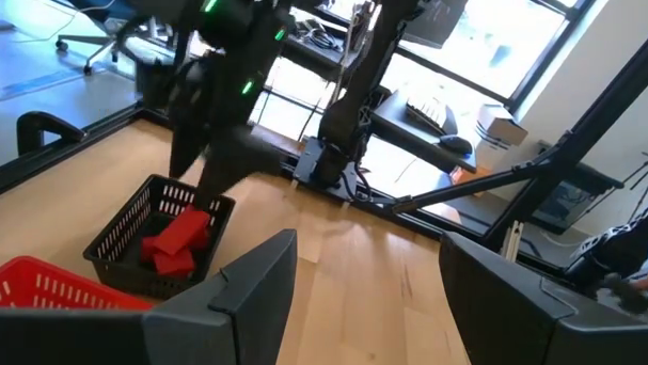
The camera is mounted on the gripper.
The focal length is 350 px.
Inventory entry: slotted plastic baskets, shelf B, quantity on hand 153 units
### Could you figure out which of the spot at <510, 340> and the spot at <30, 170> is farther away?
the spot at <30, 170>

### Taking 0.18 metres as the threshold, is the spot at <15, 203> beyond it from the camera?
yes

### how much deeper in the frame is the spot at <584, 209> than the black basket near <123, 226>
2.538 metres

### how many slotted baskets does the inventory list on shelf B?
The inventory lists 153 units on shelf B.

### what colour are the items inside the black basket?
The items in the black basket are red.

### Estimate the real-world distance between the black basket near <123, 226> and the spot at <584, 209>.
3.581 metres

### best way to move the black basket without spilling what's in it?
Grip it firmly by the rim and keep it level while lifting it slowly.

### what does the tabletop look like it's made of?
Wood, by the look of it

